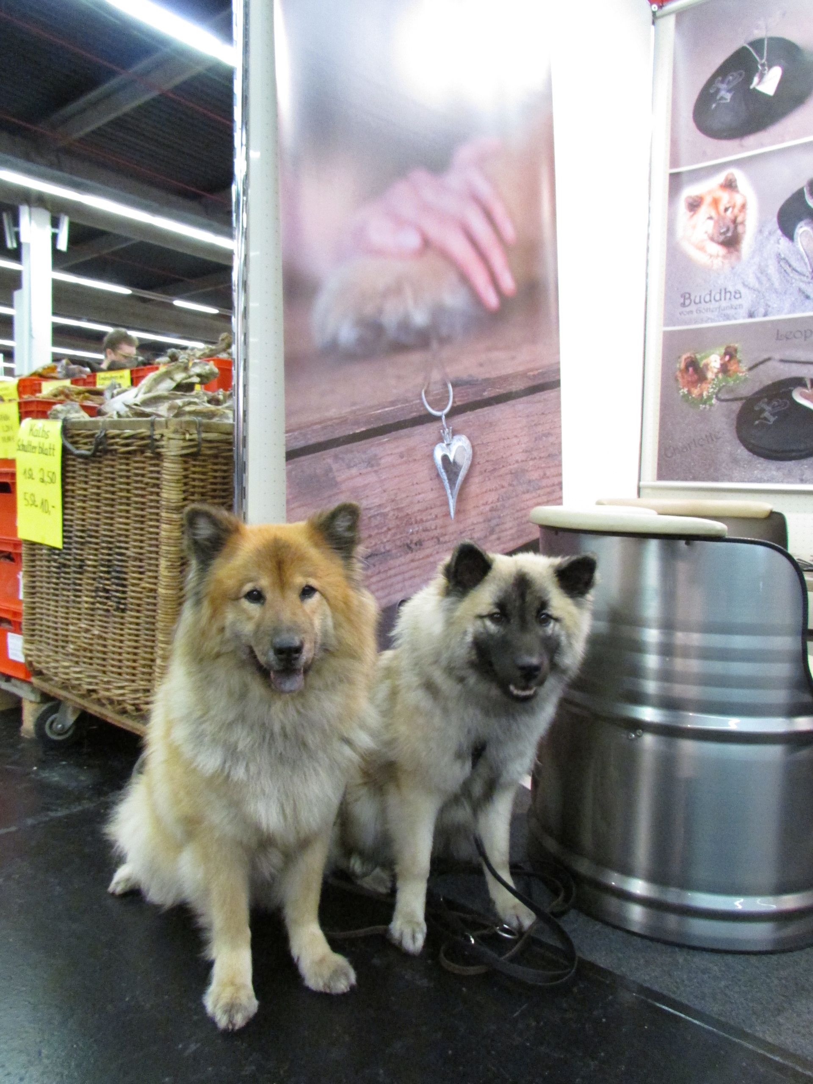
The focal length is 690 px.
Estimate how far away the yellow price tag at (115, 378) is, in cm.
289.8
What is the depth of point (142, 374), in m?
2.848
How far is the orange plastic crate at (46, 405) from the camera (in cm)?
241.4
